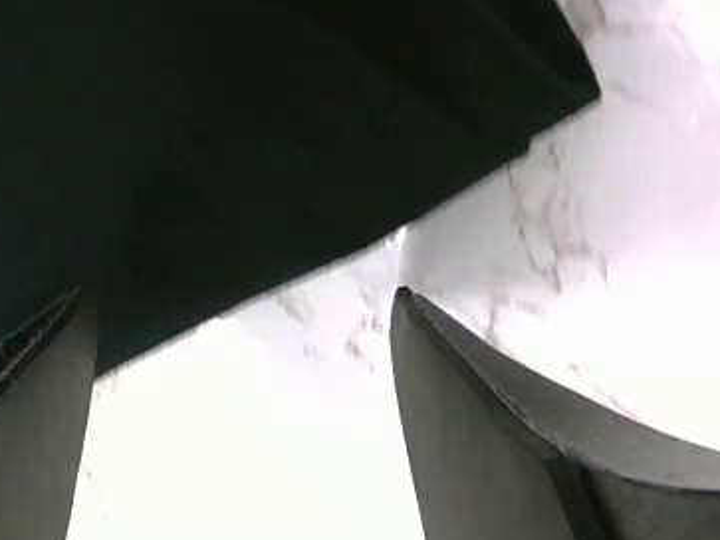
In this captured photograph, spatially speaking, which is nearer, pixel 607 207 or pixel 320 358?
pixel 607 207

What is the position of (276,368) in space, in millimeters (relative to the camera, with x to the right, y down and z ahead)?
(-19, 22, 176)

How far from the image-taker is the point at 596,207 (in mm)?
142

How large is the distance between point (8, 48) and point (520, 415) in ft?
0.362

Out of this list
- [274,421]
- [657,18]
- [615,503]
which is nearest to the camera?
[615,503]

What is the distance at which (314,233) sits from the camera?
0.498 feet

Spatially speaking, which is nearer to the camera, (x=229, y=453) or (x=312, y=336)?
(x=312, y=336)

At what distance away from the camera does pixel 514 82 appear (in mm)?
129

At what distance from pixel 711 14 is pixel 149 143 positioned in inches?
3.78

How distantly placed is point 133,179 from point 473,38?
70mm

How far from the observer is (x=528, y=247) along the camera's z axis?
0.487 ft

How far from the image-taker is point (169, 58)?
0.133m

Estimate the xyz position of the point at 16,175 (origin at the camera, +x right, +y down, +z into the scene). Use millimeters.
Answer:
(-71, -19, 152)

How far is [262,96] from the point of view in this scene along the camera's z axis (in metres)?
0.135

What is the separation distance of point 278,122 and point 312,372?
0.062 m

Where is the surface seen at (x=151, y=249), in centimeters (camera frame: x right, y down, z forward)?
(-4.4, -0.4, 15.9)

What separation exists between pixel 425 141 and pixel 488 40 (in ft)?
0.068

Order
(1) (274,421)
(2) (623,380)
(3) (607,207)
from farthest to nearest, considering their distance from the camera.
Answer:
(1) (274,421) > (2) (623,380) > (3) (607,207)

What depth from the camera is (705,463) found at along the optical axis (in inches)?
3.01

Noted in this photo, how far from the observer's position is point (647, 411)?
16.8 cm

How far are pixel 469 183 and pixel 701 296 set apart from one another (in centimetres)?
4.7

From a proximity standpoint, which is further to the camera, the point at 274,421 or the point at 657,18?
the point at 274,421

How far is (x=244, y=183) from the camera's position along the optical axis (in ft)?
0.481
